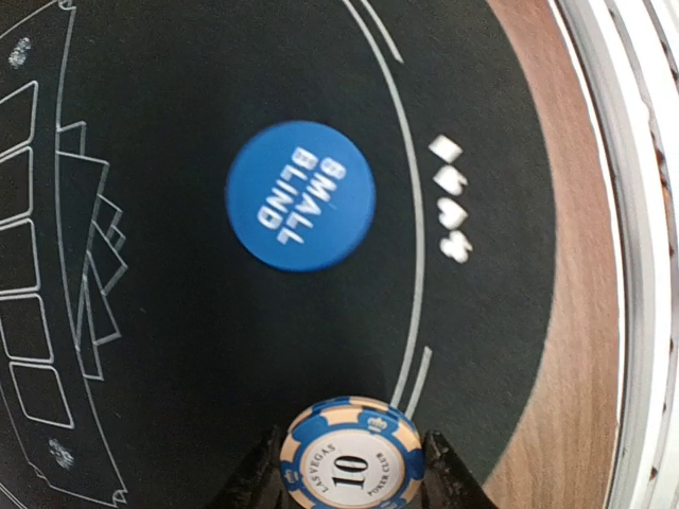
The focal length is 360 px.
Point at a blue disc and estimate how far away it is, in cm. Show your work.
Pixel: (300, 186)
Opposite edges: (225, 196), (375, 196)
Size in pixels = 375 - 225 = 150 px
True size ~ 4.9 cm
Depth = focal length * true size / size in pixels = 360 * 4.9 / 150 = 11.8 cm
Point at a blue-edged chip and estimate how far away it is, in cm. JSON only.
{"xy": [354, 456], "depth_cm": 8.4}
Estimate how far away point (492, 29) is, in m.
0.106
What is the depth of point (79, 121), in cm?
11.5
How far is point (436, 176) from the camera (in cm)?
11.2
